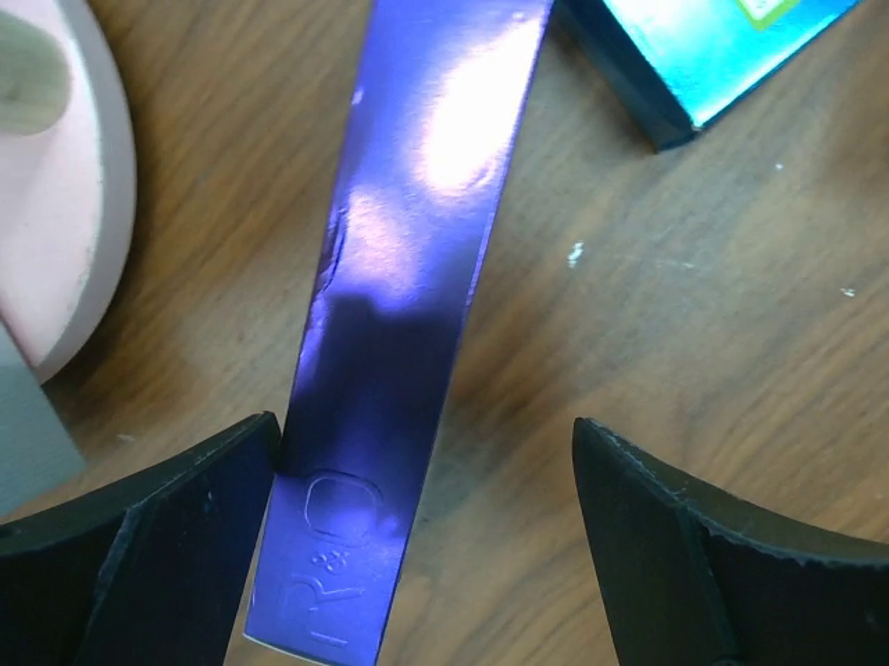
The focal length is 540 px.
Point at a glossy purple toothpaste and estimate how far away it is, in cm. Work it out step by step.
Position in the image: (446, 68)
Opposite edges: (312, 299), (459, 337)
Size in pixels = sqrt((459 - 312)**2 + (337 - 299)**2) = 152 px
Physical size ~ 3.7 cm
Depth = focal length * physical size / size in pixels = 540 * 3.7 / 152 = 13.1 cm
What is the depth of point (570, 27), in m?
0.157
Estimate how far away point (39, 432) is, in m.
0.155
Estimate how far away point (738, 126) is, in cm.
16.5
